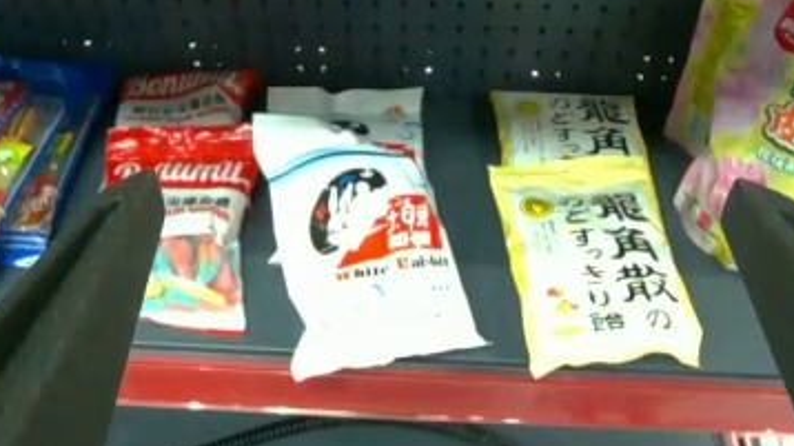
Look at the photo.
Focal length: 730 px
the snack bags_width = 110 millimetres
the snack bags span = 162 millimetres
